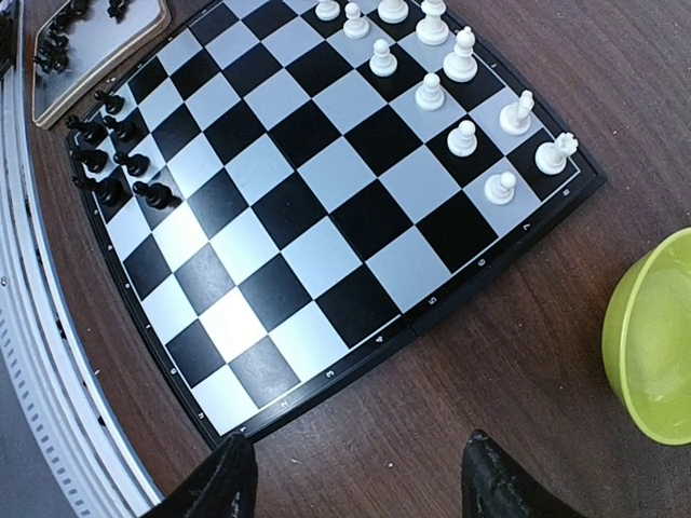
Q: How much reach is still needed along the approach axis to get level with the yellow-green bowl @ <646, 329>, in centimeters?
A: The yellow-green bowl @ <646, 329> is 7.6 centimeters ahead.
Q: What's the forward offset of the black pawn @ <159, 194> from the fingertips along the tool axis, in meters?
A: 0.137 meters more.
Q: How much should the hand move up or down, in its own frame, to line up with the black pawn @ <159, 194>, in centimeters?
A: In the gripper's own frame, the vertical correction needed to align with the black pawn @ <159, 194> is 4.1 centimeters up.
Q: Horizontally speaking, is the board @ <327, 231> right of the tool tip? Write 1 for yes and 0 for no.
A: 0
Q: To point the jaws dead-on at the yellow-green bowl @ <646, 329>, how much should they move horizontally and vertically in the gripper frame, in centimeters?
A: The gripper should go 17.7 centimeters to the right and 2.2 centimeters down.
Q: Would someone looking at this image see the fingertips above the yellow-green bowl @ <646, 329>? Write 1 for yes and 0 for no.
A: 0.
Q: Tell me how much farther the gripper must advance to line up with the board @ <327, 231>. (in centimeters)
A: Roughly 11.7 centimeters ahead of the tips.
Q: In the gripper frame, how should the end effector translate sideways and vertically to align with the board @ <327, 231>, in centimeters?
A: To line the gripper up with the board @ <327, 231> in its own frame, it should move 1.4 centimeters to the left and 2.2 centimeters up.
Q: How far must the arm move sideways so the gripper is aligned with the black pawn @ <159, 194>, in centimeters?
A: I'd say 11.9 centimeters to the left.
